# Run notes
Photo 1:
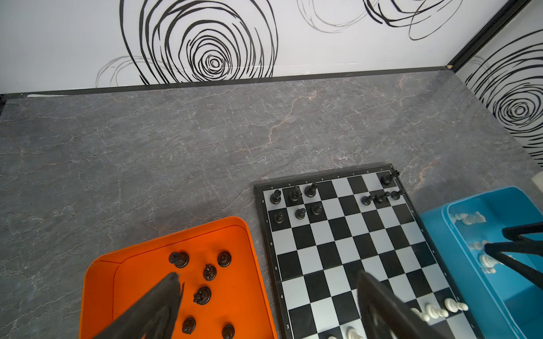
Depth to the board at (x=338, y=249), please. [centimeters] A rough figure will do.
It's 29 cm away.
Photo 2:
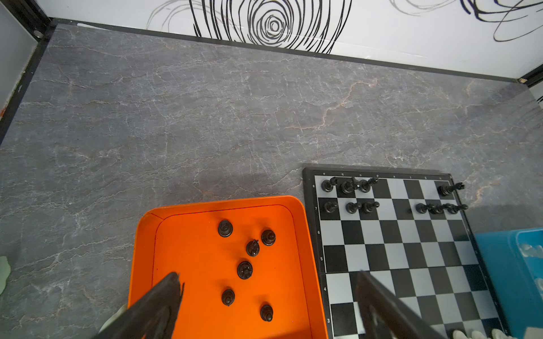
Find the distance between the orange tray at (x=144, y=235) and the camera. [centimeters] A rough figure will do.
Roughly 21 cm.
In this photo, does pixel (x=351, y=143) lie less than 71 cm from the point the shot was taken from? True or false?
True
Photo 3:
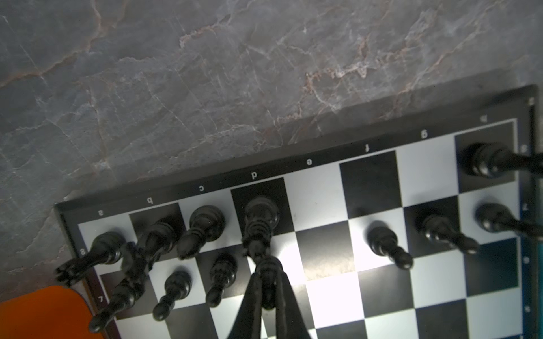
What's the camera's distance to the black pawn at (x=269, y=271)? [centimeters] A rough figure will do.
Approximately 9 cm.
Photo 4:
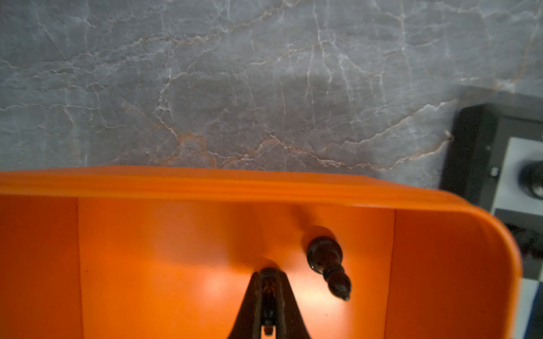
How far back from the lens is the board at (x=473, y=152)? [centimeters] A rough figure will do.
The camera is 10 cm from the board at (x=473, y=152).
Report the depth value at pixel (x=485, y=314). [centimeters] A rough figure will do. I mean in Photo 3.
I'd say 12 cm.
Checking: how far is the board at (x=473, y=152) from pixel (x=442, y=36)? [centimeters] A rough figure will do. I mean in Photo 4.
Around 6 cm.
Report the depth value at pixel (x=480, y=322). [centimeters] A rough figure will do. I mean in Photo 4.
Roughly 6 cm from the viewpoint.
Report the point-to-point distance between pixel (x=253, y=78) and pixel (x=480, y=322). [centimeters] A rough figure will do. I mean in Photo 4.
About 13 cm apart.
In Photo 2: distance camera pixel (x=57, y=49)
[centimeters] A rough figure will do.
Roughly 31 cm from the viewpoint.
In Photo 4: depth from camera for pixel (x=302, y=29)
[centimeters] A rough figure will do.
Its depth is about 10 cm.
